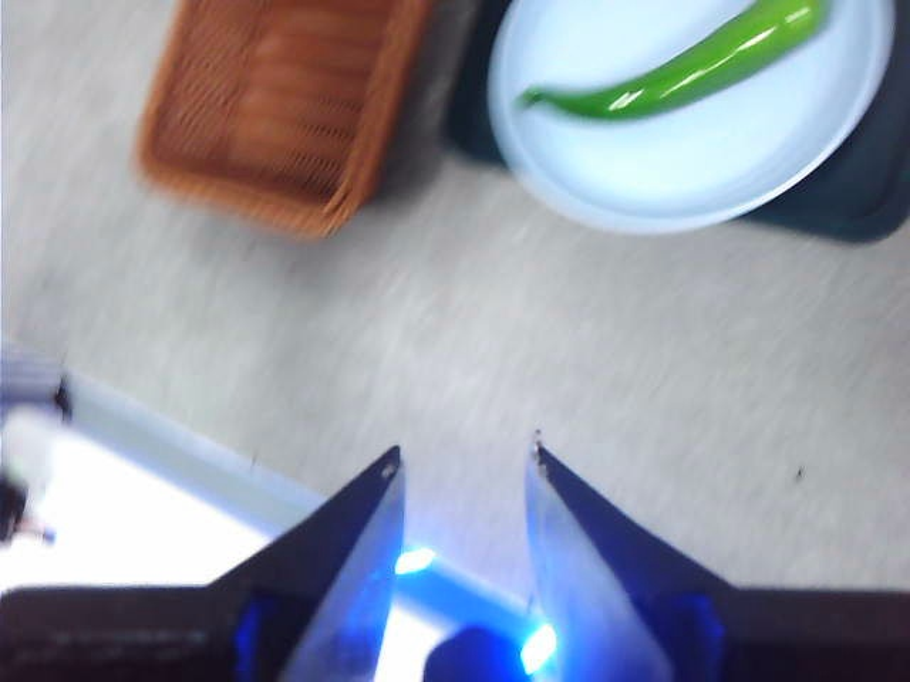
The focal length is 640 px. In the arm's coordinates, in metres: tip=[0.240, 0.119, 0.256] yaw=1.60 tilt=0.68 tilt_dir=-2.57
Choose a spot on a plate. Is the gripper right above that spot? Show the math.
Plate: at (626, 162)
Going straight down, the gripper lands at: (630, 468)
Gap right in the picture ≈ 0.006 m
Gap up in the picture ≈ 0.175 m
Picture right, in the arm's axes = (cos(yaw), sin(yaw)) = (cos(1.60), sin(1.60)) = (-0.029, 1.000)
Picture up, in the arm's axes = (-sin(yaw), cos(yaw)) = (-1.000, -0.029)
Move = gap right · picture right + gap up · picture up = 0.006 · (-0.029, 1.000) + 0.175 · (-1.000, -0.029) = (-0.175, 0.001) m
Goal = tip + move = (0.240, 0.119) + (-0.175, 0.001) = (0.065, 0.120) m
Length of the move = √((-0.175)² + 0.001²) = 0.175 m
Lined up (within 0.02 m)? 0.175 ≥ 0.02, so no
